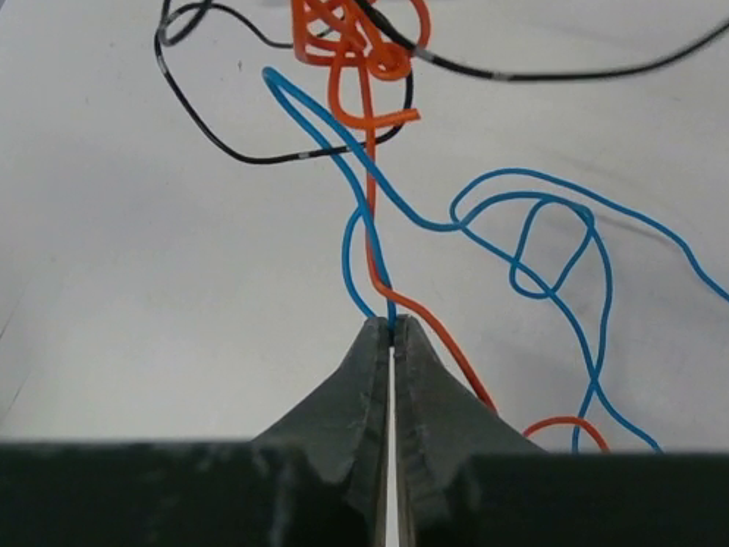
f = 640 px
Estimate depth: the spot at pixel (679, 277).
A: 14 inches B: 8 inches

B

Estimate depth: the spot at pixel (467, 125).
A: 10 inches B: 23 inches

A

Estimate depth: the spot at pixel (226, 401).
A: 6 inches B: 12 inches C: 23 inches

B

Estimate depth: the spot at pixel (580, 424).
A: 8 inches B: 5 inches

A

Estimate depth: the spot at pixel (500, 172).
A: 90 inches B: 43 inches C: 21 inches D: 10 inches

D

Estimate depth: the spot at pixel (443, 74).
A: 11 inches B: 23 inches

A

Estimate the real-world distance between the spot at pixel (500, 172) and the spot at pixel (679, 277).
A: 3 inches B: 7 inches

A

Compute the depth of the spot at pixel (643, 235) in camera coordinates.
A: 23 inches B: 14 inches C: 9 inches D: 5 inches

C

